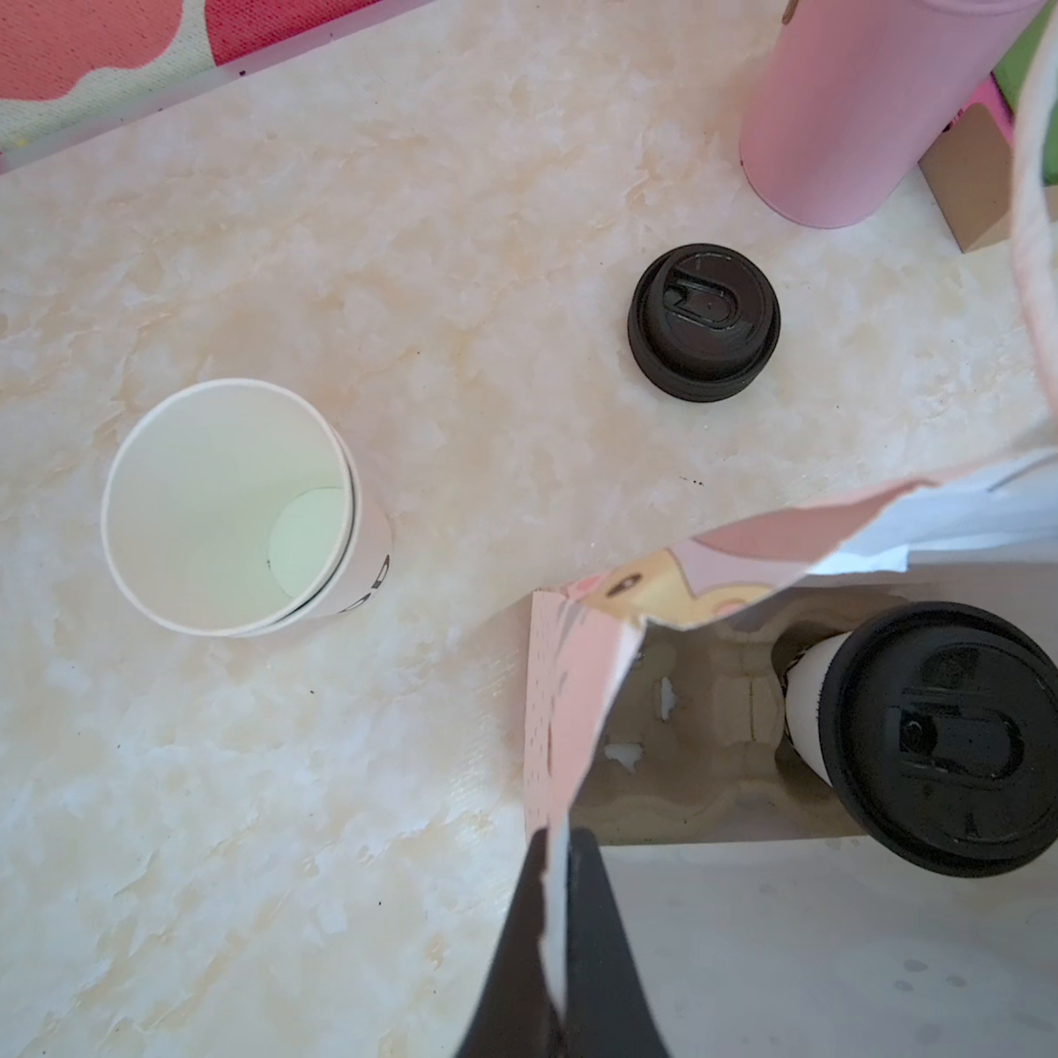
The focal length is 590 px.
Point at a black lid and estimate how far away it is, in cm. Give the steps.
Pixel: (706, 306)
Endpoints: (647, 376), (757, 267)
Size in the image = √((757 − 647)² + (376 − 267)²) = 155 px
Physical size ≈ 8.8 cm
Distance = focal length × physical size / size in the image = 590 × 8.8 / 155 = 33.5 cm
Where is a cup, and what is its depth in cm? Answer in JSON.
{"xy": [248, 531], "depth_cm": 29.3}
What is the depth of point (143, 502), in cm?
22.6
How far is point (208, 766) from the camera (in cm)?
31.5
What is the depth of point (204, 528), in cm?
26.1
